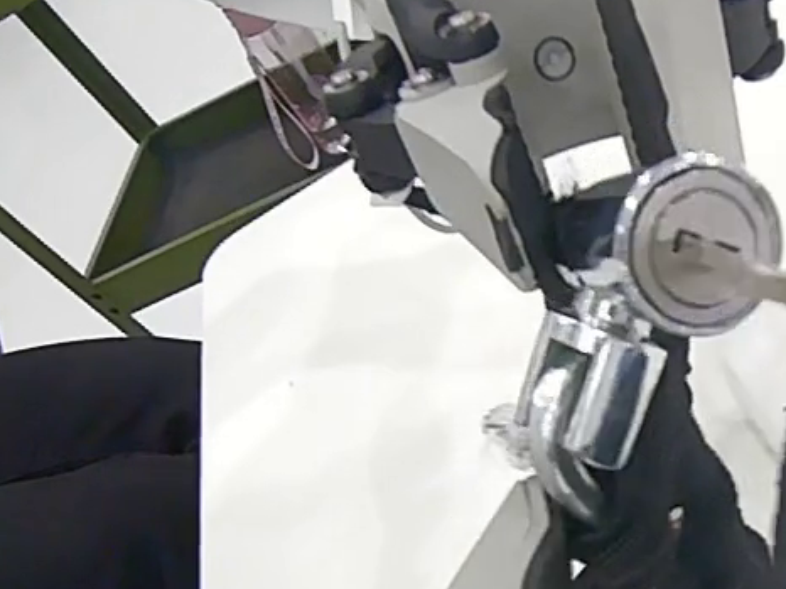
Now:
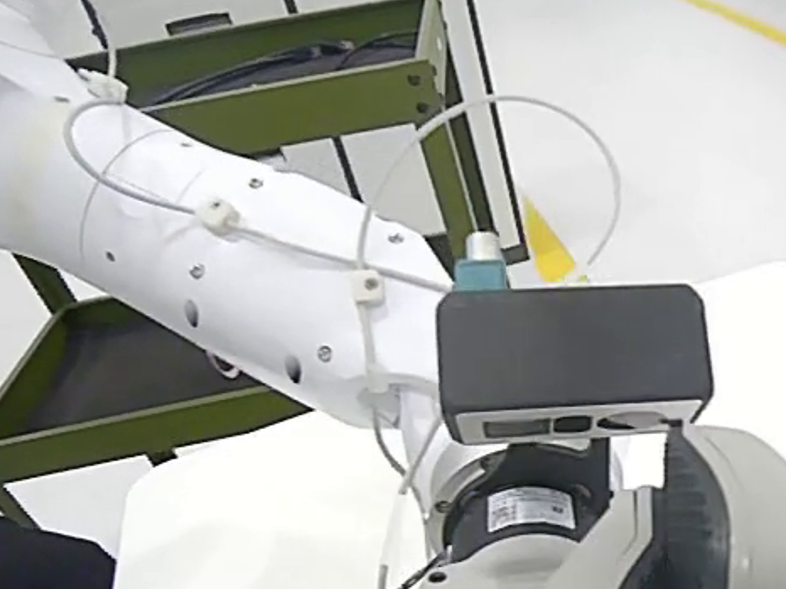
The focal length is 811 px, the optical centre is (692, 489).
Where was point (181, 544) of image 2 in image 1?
[253, 300]
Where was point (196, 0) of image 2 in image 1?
out of view
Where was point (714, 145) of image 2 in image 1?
out of view
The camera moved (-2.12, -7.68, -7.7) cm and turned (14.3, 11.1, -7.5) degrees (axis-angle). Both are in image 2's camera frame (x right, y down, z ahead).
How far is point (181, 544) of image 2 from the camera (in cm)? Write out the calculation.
In image 1: (253, 300)
Lens distortion: small
Without the rotation = (253, 300) rotated by (-14.3, -11.1, 7.5) degrees = (65, 423)
Shift in y = 423 − 544 = -121 px
Pixels from centre = 423 − 489 = -66 px
Depth = (focal length × move down − pixels from centre × move ahead) / shift = (811 × (-7.68) − (-66) × (-7.7)) / (-121) = (-6228.48 − 508.2) / (-121) = -6736.68 / (-121) = 55.7 cm
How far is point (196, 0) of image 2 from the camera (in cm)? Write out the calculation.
In image 1: out of view, so can't triangulate
Depth by eye ≈ 151.8 cm
